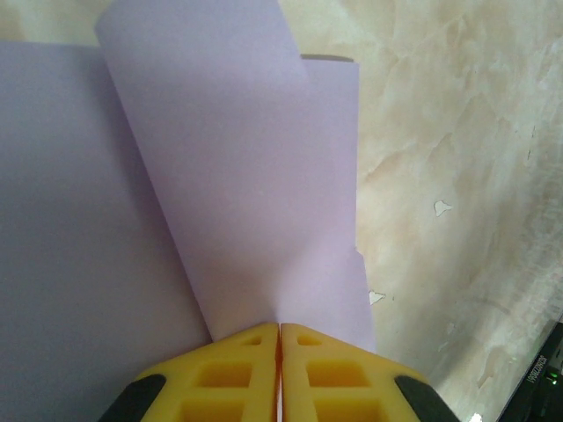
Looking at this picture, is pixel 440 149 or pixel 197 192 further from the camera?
pixel 440 149

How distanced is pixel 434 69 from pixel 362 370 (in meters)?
0.108

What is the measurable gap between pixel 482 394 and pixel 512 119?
187 millimetres

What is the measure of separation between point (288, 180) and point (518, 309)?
0.886 ft

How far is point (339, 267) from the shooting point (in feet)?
0.341

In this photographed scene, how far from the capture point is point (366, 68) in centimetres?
10.0

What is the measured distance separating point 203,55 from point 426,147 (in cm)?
9.7

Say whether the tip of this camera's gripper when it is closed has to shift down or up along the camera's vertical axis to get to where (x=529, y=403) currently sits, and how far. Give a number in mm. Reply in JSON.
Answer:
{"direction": "down", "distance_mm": 139}

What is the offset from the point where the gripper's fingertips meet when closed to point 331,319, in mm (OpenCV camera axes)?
(16, -2, 12)

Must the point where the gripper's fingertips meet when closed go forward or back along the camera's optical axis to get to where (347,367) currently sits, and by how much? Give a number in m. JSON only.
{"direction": "back", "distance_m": 0.022}

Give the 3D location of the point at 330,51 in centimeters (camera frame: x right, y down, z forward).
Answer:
(1.4, -4.2, 9.0)

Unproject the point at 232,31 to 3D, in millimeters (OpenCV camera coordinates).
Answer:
(-8, -35, 66)

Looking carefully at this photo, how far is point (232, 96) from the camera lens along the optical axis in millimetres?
68

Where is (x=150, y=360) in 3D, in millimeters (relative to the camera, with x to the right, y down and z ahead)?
(-26, 31, 72)

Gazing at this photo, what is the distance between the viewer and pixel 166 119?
0.062 meters

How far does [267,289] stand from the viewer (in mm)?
85

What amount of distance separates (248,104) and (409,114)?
71 mm

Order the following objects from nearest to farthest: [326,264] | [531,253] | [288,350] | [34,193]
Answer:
[34,193]
[288,350]
[326,264]
[531,253]

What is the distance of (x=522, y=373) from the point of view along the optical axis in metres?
0.313

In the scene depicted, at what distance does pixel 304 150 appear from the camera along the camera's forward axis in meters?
0.084

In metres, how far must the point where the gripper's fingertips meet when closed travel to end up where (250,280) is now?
0.024

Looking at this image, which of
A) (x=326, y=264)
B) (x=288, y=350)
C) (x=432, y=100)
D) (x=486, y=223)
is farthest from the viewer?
(x=486, y=223)

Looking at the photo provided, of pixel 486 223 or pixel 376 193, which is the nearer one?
pixel 376 193

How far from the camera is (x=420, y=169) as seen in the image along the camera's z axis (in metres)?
0.129

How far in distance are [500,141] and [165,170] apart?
179 millimetres

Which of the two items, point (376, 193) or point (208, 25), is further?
point (376, 193)

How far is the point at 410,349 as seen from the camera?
0.498 ft
